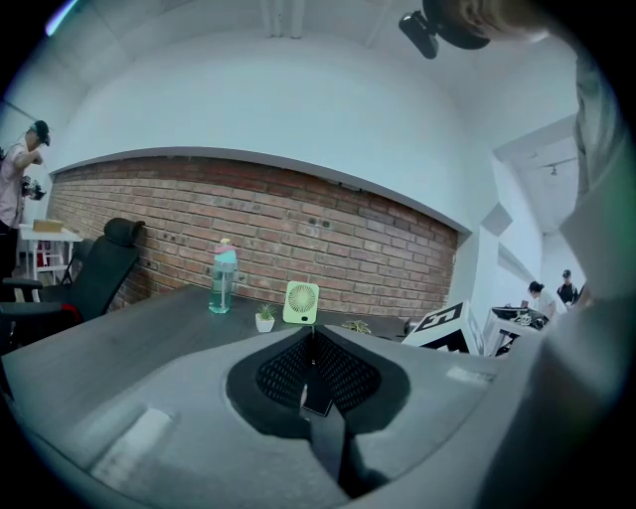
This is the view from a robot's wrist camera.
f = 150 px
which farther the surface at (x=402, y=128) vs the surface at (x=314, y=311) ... surface at (x=402, y=128)
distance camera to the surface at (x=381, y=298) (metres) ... 0.834
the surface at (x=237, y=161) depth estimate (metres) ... 0.692
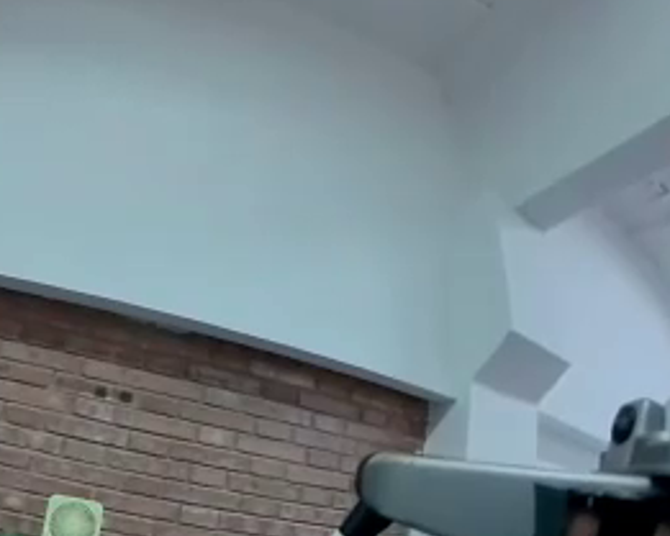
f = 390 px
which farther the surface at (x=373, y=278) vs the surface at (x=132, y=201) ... surface at (x=373, y=278)
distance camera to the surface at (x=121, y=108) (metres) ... 1.183
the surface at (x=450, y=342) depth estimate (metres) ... 1.497
